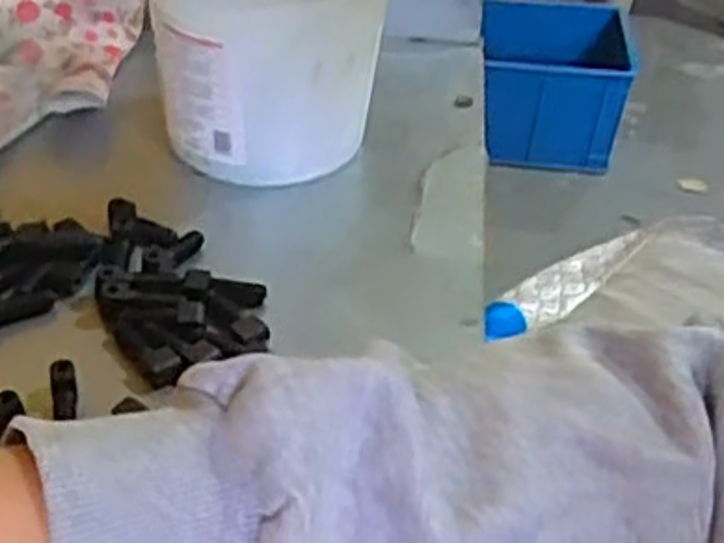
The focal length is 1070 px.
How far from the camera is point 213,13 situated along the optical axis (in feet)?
1.494

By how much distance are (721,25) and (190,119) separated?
231.9 centimetres

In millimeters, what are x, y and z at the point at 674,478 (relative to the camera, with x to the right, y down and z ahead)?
(86, 58, 305)

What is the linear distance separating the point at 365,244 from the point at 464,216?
47 millimetres

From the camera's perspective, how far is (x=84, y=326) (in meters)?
0.433

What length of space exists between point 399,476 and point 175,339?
0.532 ft

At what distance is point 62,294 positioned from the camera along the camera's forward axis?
446 millimetres

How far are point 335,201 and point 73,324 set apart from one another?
0.485ft

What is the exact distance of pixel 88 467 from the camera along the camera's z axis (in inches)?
10.17

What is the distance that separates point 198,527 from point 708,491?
144 millimetres

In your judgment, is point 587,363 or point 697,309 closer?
point 587,363

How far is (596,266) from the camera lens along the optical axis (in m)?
0.816

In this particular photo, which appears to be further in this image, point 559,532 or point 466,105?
point 466,105

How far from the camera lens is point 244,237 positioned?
49.1 cm

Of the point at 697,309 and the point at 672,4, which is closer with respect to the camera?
the point at 697,309

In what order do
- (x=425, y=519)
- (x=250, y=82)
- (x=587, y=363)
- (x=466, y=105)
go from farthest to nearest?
(x=466, y=105), (x=250, y=82), (x=587, y=363), (x=425, y=519)

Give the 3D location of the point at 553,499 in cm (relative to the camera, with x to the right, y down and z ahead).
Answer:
(5.2, 6.2, 29.4)

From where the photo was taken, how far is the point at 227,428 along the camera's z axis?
10.85 inches

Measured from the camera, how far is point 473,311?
0.461 m

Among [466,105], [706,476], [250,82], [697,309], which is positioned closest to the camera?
[706,476]

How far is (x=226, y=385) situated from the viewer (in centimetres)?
28.6

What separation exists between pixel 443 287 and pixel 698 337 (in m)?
0.156

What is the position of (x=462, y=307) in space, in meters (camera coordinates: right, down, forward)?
(0.042, 0.016, 0.461)
